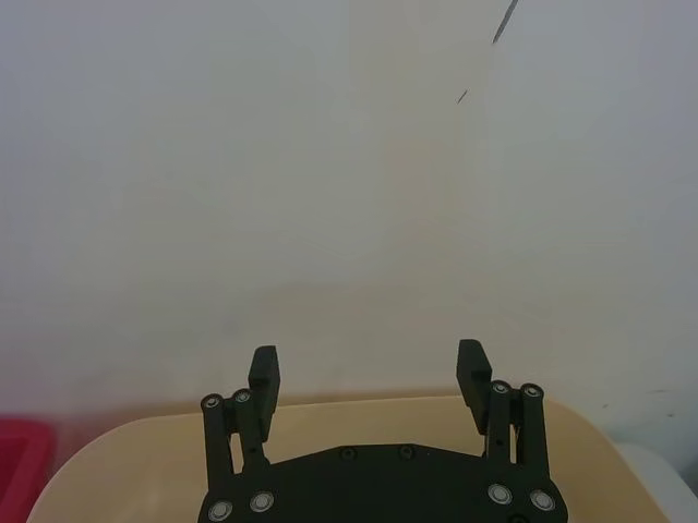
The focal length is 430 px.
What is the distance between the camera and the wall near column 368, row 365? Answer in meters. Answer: 0.286 m
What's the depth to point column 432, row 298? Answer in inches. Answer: 10.1 in
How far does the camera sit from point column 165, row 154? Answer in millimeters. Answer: 179 mm
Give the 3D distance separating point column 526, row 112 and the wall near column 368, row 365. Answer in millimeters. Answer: 179 mm
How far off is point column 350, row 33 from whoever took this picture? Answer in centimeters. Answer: 16.0 cm
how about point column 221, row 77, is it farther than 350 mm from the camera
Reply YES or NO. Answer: NO
